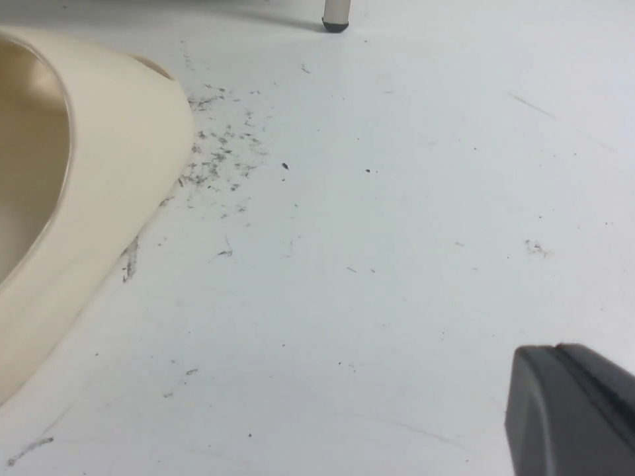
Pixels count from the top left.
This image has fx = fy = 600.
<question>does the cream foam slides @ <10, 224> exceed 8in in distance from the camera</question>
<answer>yes</answer>
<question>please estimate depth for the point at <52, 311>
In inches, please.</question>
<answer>roughly 9.5in</answer>
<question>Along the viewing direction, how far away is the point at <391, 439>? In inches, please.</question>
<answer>roughly 9.2in</answer>
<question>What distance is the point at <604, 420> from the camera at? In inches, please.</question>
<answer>roughly 3.5in</answer>
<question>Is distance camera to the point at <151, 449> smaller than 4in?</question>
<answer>no</answer>
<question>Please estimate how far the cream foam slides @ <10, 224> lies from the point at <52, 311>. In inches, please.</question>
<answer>roughly 2.3in</answer>
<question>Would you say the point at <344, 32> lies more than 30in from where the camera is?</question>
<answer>no</answer>
